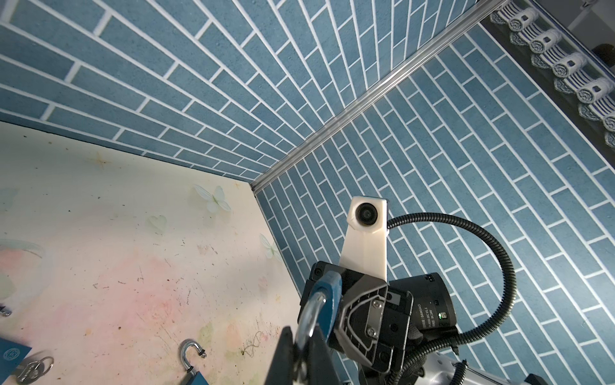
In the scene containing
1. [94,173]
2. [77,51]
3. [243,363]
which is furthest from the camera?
[243,363]

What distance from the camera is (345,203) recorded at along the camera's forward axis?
0.739 m

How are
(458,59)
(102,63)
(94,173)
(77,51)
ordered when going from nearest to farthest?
(77,51), (102,63), (94,173), (458,59)

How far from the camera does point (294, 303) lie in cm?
67.6

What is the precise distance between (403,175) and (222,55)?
0.565 meters

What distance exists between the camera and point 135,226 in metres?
0.381

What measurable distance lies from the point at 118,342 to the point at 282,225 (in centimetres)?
58.7

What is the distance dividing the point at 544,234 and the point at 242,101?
79.4 cm

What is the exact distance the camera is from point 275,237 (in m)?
0.847

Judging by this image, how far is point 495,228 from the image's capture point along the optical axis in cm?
57.5

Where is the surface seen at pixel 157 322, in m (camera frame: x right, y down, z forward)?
(-0.221, 0.163, 0.337)

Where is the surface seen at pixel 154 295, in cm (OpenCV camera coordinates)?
(-23.6, 12.9, 35.2)

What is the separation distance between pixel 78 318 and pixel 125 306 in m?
0.051

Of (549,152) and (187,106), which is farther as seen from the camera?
(549,152)

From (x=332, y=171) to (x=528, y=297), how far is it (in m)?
0.613

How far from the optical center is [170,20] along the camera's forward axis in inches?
11.79

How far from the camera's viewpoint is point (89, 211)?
33.3 centimetres

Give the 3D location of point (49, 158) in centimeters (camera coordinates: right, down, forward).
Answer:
(-37.4, -7.5, 32.3)

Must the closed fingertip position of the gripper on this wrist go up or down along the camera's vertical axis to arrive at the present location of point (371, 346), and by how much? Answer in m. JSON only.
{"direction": "down", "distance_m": 0.046}

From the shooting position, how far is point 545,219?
21.13 inches

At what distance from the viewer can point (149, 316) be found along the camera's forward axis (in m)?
0.331

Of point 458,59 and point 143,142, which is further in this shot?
point 458,59

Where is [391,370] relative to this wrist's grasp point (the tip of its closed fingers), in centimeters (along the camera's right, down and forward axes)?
(7.5, 6.7, 7.6)

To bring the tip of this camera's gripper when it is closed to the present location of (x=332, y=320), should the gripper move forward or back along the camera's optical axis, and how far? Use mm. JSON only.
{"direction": "forward", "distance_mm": 26}

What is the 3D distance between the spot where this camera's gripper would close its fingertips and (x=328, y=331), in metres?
0.027

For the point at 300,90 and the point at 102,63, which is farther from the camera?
the point at 300,90

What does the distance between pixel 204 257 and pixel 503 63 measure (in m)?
0.891
